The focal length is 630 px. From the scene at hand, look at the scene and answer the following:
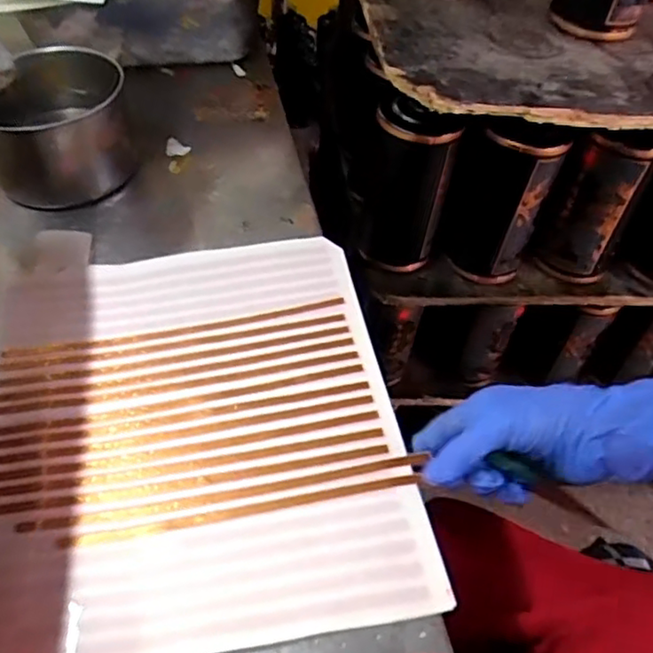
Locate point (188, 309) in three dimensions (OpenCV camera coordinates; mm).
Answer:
(-107, -13, 482)

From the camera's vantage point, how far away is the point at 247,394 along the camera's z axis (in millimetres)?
434

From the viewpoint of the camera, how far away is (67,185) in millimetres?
560

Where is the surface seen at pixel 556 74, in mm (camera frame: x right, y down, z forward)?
(192, -211, 533)

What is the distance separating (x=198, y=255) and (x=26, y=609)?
28.3 centimetres

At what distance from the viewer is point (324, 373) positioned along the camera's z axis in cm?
44.6

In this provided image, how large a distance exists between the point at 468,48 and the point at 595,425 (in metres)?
0.358

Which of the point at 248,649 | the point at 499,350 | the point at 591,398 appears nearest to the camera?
the point at 248,649

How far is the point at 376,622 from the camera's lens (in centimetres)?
34.4

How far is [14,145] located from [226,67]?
30.1cm

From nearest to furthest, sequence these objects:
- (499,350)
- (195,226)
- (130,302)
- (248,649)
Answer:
(248,649)
(130,302)
(195,226)
(499,350)

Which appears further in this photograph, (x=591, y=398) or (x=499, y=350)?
(x=499, y=350)

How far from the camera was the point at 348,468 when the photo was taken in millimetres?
400

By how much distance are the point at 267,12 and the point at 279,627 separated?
2010 mm

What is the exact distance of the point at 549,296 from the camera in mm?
655

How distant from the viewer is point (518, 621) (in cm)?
43.4

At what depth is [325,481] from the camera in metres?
0.395

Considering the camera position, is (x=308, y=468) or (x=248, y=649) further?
(x=308, y=468)

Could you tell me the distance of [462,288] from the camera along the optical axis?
0.656 meters

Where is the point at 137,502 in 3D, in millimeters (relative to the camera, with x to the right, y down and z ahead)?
(-116, 107, 382)

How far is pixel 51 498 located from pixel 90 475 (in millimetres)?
26

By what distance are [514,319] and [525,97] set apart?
0.297 metres

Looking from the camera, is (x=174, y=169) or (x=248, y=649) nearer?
(x=248, y=649)
